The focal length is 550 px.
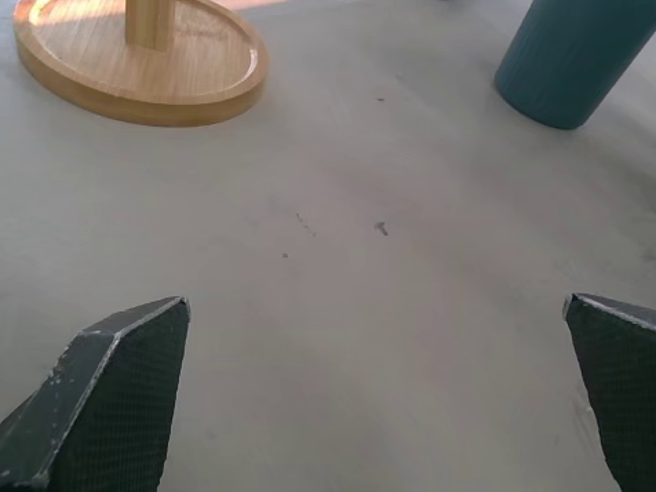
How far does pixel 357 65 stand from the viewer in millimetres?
355

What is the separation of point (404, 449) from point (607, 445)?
0.265 feet

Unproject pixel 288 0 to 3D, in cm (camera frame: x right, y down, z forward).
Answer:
(-2.8, -17.5, 39.9)

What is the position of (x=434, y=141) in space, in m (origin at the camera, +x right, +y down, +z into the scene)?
(0.061, -0.059, 0.314)

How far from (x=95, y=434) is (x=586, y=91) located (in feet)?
1.182

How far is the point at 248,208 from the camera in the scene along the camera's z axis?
22.5 centimetres

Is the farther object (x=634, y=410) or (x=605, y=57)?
(x=605, y=57)

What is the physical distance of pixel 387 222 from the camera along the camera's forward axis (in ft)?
0.802

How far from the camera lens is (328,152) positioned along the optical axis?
27.3 cm

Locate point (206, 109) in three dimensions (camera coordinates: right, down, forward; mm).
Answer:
(-56, -63, 257)

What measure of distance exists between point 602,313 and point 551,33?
29.1 cm

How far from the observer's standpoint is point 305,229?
22.5cm

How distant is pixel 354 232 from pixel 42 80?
0.154 m

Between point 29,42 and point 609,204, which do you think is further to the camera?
point 609,204

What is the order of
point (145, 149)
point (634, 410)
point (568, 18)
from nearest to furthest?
point (634, 410) → point (145, 149) → point (568, 18)

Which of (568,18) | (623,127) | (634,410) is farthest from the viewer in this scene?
(623,127)

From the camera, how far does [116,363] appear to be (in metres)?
0.070

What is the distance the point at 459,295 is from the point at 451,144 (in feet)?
0.408

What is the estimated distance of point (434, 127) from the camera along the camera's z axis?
1.068 feet

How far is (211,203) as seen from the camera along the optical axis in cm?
22.2

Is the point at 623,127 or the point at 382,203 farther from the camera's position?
the point at 623,127

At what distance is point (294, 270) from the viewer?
0.206 m
